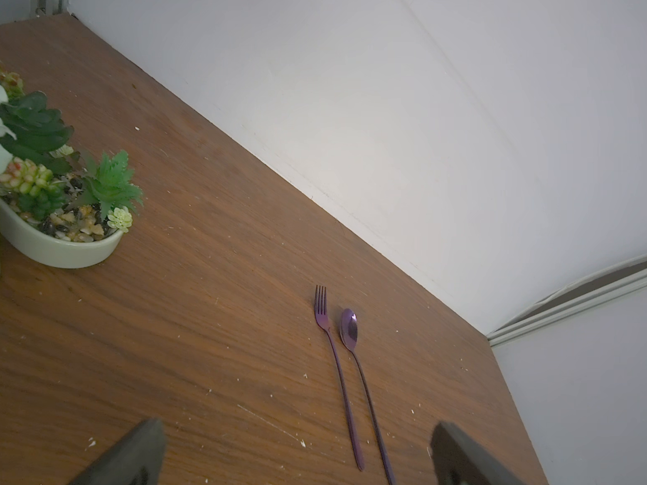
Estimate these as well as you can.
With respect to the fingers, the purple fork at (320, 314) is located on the right.
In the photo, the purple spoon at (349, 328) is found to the right of the gripper.
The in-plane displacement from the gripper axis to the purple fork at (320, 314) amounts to 4 cm right and 18 cm down.
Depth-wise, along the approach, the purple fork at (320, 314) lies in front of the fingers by 29 cm.
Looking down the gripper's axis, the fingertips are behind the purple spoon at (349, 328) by 29 cm.
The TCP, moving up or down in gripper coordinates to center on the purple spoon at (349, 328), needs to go 20 cm down.
